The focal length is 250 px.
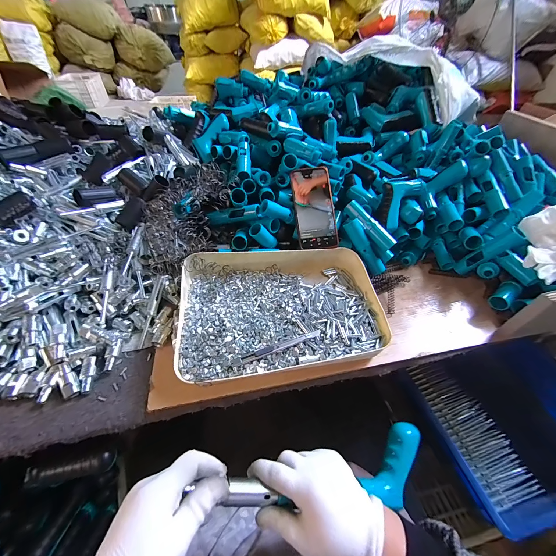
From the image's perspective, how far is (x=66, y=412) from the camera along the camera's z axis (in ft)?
1.145

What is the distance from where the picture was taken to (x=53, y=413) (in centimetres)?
34.8

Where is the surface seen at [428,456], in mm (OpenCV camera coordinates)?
(349, 415, 579)

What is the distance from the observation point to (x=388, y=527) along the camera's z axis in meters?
0.264

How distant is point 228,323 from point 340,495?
0.811ft

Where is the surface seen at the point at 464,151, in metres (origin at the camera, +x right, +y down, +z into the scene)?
(0.458, -0.312, 0.614)

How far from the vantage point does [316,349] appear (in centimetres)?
37.2

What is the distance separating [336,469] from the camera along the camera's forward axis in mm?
288

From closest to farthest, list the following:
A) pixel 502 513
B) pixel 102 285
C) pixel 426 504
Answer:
1. pixel 102 285
2. pixel 502 513
3. pixel 426 504

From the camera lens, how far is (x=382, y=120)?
68.0cm

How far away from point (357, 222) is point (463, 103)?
673 mm

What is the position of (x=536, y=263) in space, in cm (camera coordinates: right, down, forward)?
(44.4, -2.5, 42.9)

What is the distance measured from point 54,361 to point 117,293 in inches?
4.98

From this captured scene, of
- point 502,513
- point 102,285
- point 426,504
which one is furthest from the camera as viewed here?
point 426,504

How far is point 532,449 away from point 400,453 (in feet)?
1.699

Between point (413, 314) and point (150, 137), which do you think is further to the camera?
point (150, 137)

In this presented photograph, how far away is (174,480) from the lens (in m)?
0.233

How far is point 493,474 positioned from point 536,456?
18.9 centimetres

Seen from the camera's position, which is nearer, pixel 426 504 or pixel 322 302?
pixel 322 302

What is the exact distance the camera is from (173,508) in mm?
222

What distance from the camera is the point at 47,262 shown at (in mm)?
415

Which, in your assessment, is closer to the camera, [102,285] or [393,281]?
[102,285]

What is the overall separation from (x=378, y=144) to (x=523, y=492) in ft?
2.708
